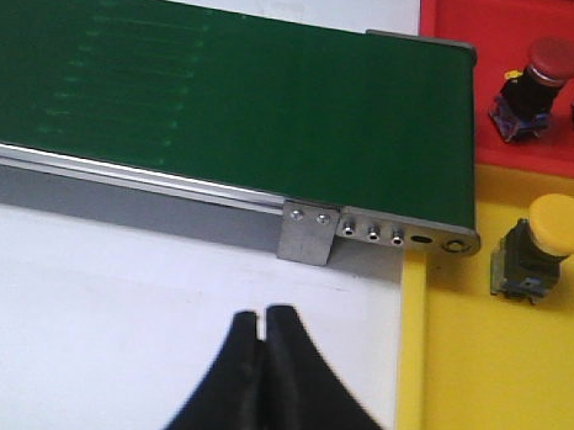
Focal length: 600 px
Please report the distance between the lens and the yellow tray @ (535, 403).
The yellow tray @ (535, 403) sits about 367mm away.

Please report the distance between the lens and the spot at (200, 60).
The spot at (200, 60) sits about 401mm away.

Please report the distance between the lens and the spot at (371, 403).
The spot at (371, 403) sits about 362mm away.

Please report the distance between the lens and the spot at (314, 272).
The spot at (314, 272) sits about 405mm away.

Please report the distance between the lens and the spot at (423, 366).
The spot at (423, 366) sits about 349mm away.

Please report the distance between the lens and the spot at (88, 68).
The spot at (88, 68) sits about 389mm away.

